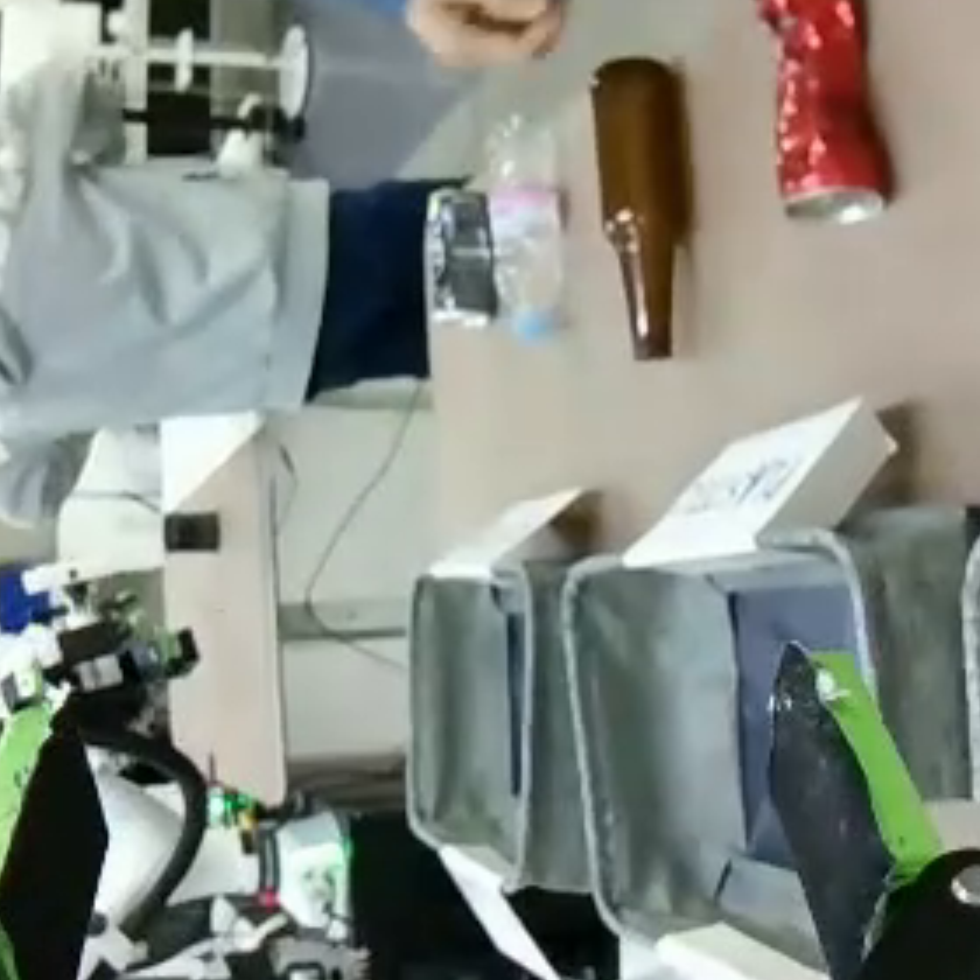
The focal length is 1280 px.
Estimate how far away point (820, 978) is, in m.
0.514
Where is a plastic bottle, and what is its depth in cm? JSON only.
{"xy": [523, 145], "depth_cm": 92.2}
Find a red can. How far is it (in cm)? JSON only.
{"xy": [834, 162], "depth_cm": 55.7}
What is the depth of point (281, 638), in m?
2.003
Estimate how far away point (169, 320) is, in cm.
141.4
